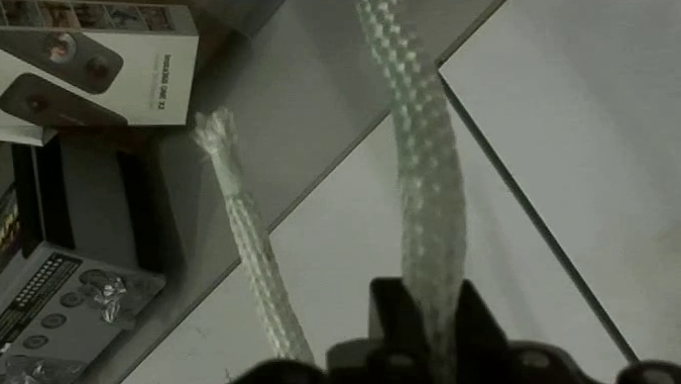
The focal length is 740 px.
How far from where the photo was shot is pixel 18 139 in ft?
2.386

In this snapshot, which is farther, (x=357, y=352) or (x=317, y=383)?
(x=357, y=352)

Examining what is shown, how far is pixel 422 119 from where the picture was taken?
178mm

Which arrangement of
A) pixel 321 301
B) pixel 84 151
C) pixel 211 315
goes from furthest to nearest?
1. pixel 84 151
2. pixel 211 315
3. pixel 321 301

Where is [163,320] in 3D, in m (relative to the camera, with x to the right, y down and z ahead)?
(-0.189, 0.138, 0.774)

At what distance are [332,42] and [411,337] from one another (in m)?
0.617

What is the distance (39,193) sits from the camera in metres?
0.696

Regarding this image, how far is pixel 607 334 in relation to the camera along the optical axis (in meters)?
0.462

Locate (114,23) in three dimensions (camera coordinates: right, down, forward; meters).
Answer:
(-0.218, -0.162, 0.707)

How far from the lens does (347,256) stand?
2.073 ft

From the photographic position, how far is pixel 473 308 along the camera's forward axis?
0.152 m

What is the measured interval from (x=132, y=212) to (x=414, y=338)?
2.257ft

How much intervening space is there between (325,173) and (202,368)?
0.227 metres

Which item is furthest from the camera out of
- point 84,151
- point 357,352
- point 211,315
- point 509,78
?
point 84,151

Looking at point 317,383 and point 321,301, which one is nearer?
point 317,383

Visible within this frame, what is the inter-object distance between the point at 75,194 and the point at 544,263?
46.2cm

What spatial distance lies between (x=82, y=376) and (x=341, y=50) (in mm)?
487

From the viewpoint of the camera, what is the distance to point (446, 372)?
0.148m

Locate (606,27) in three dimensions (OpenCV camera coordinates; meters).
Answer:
(0.182, -0.112, 0.529)

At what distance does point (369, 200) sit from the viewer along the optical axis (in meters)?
0.634

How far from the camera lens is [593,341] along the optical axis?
46.6 cm

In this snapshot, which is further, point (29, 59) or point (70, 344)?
point (70, 344)

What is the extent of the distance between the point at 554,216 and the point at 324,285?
0.701 feet
